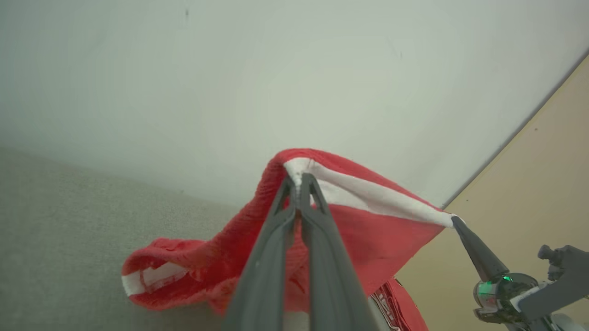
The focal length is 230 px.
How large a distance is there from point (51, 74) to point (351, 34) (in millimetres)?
576

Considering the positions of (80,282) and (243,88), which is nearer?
(80,282)

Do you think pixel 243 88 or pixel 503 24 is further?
pixel 503 24

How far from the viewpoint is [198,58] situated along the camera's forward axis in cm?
41.0

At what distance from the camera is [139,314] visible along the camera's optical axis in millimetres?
194

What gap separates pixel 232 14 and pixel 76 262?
437 millimetres

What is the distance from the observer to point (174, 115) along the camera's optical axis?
0.441 meters

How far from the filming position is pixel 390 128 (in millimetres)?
717

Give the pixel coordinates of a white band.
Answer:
(368, 196)

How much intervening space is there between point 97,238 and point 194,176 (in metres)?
0.308

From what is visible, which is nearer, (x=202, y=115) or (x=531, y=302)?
(x=531, y=302)

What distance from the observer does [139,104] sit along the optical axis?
1.326 ft

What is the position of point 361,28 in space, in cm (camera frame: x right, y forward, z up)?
(15.7, 51.4, 34.7)

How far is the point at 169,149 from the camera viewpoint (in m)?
0.470

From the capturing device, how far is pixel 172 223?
0.322m

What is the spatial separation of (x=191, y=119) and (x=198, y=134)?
1.32 inches

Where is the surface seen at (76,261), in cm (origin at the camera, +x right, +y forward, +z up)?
(-20.2, 19.5, -8.0)

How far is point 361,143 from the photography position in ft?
2.335
